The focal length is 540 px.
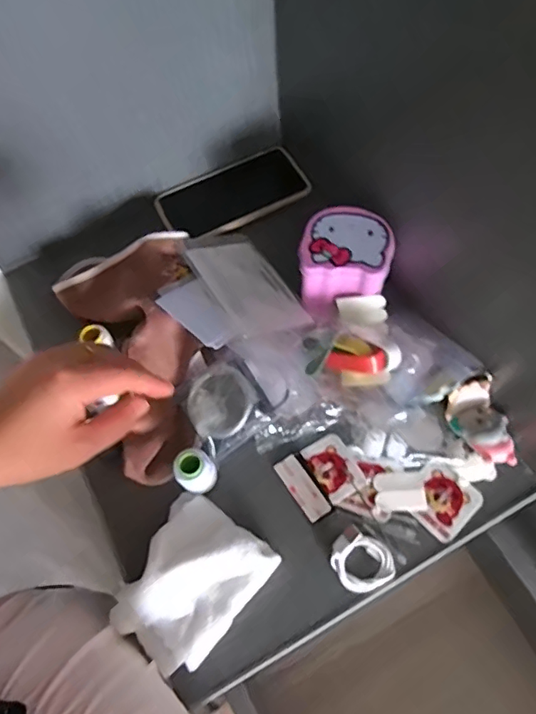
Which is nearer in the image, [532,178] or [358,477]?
[358,477]

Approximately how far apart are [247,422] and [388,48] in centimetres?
39.0

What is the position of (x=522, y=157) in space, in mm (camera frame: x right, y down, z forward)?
(274, -215, 582)

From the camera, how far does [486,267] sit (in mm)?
629

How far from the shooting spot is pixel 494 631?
0.505 m

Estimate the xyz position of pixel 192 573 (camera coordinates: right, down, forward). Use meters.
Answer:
(-0.060, 0.172, 0.428)

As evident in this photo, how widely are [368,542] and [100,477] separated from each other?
9.34 inches

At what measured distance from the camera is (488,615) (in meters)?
0.514

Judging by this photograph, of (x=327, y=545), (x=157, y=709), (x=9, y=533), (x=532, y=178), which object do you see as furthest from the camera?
(x=9, y=533)

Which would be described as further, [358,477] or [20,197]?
[20,197]

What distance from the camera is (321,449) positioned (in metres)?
0.491

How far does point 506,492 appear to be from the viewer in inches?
18.25

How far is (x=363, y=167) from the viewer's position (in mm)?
601

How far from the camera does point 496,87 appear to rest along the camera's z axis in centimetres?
55.2

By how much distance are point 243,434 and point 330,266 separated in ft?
0.538

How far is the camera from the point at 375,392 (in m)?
0.481

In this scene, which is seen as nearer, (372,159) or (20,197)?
(20,197)

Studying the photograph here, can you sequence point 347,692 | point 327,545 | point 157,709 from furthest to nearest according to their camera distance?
point 347,692
point 327,545
point 157,709

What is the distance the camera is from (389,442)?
46.2cm

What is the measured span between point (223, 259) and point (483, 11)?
0.340m

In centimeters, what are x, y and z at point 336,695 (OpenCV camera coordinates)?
(6.6, 32.7, 52.1)

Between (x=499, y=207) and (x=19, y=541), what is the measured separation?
1.152 meters

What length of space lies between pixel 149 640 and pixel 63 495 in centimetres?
89.0
